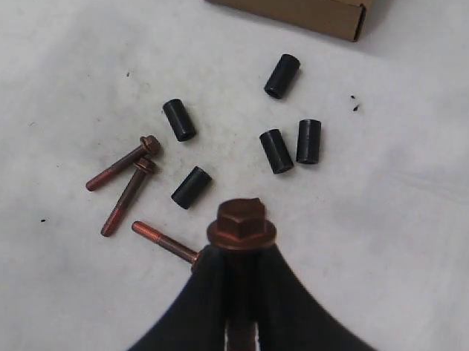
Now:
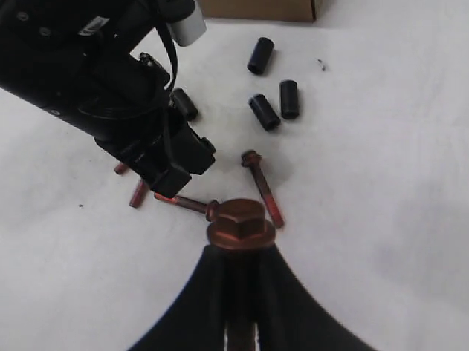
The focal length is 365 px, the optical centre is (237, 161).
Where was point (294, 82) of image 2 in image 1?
[318, 122]
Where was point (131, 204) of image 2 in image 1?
[102, 232]
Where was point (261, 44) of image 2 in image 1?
[284, 63]
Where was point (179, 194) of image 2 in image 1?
[161, 229]
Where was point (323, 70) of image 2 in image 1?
[355, 110]
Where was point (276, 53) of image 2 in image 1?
[300, 74]
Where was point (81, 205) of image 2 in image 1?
[43, 220]
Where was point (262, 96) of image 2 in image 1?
[277, 130]
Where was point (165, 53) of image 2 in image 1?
[164, 43]
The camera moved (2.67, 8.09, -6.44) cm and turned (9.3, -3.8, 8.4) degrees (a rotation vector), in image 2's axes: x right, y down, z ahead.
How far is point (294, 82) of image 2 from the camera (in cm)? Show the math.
Match in image 1: (318, 122)
Lens distortion: small
With the camera's turn undone = (318, 122) rotated by (-9.3, 3.8, -8.4) degrees = (341, 168)
Disparity in y = 168 - 82 = 86 px
Pixels from centre = 168 - 161 = 7 px
Depth = (focal length * move down - pixels from centre * move ahead) / disparity = (365 * 8.09 - 7 * (-6.44)) / 86 = (2952.85 - (-45.08)) / 86 = 2997.93 / 86 = 34.9 cm
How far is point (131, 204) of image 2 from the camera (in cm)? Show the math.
Match in image 1: (102, 232)
Lens distortion: small
With the camera's turn undone = (102, 232) rotated by (-9.3, 3.8, -8.4) degrees = (139, 312)
Disparity in y = 312 - 204 = 108 px
Pixels from centre = 312 - 161 = 151 px
Depth = (focal length * move down - pixels from centre * move ahead) / disparity = (365 * 8.09 - 151 * (-6.44)) / 108 = (2952.85 - (-972.44)) / 108 = 3925.29 / 108 = 36.3 cm
